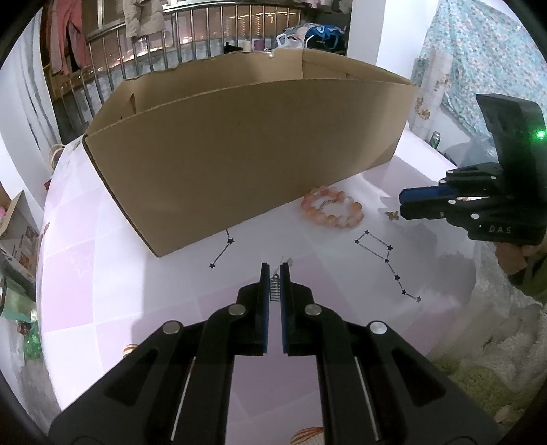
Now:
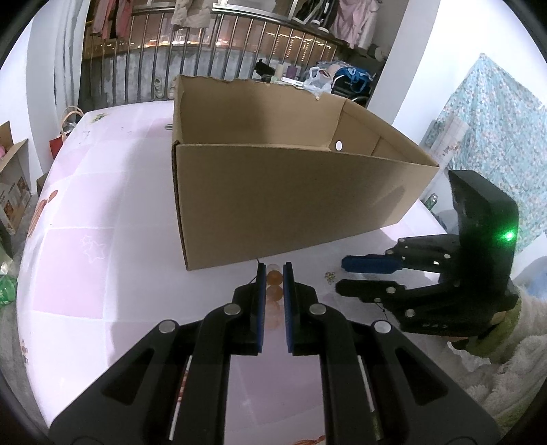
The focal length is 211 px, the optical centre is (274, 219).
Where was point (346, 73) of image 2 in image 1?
[315, 32]
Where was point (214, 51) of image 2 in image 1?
[179, 49]
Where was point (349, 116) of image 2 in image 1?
[312, 64]
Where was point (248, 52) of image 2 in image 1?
[213, 40]
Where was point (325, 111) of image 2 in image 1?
[285, 67]
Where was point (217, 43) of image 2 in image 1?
[182, 42]
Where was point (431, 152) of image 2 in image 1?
[422, 90]
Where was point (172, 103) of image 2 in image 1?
hidden
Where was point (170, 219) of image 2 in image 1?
hidden
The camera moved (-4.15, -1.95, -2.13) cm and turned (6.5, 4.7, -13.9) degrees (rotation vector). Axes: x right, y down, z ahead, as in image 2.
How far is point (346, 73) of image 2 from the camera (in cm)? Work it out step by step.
In image 1: (315, 32)
Lens distortion: too large to triangulate
Estimated depth ≈ 132.6 cm
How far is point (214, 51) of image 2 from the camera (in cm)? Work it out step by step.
In image 1: (179, 49)
Lens distortion: too large to triangulate
Estimated depth ≈ 153.1 cm
